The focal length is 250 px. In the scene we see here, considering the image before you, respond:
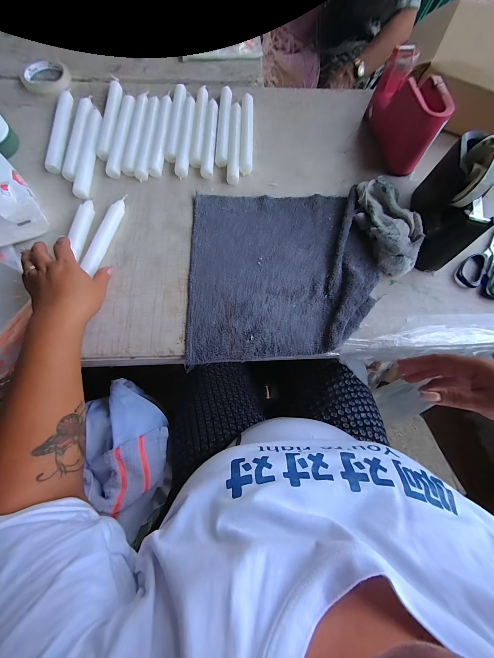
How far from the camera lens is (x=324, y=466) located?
0.228 m

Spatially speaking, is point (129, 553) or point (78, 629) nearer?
point (78, 629)

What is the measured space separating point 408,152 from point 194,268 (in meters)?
0.436

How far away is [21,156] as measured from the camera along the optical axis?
45.0 cm

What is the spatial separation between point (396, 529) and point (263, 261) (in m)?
0.344

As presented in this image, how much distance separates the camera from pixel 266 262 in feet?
1.285

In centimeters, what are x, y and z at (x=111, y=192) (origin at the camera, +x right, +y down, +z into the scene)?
(-23.4, -23.6, 42.4)

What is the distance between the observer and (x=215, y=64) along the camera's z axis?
0.548 metres

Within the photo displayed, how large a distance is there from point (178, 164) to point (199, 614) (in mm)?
546

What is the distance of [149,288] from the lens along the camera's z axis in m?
0.373

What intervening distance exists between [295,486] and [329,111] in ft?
2.249

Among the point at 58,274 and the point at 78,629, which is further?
the point at 58,274

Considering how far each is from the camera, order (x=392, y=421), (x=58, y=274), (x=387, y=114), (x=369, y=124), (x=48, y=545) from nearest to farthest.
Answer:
(x=48, y=545) < (x=58, y=274) < (x=387, y=114) < (x=369, y=124) < (x=392, y=421)

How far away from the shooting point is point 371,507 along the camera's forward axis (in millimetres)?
196

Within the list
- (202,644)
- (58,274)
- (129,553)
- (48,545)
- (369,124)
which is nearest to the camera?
(202,644)

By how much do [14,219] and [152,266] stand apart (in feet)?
0.646

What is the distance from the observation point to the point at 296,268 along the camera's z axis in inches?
15.40

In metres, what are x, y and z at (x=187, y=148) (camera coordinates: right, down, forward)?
(-0.107, -0.326, 0.444)

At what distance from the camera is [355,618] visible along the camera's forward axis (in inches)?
5.62

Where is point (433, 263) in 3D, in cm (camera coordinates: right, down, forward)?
(30.0, -10.6, 39.5)

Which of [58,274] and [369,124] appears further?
[369,124]

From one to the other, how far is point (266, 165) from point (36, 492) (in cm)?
57.0

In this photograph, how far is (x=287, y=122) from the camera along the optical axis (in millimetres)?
501
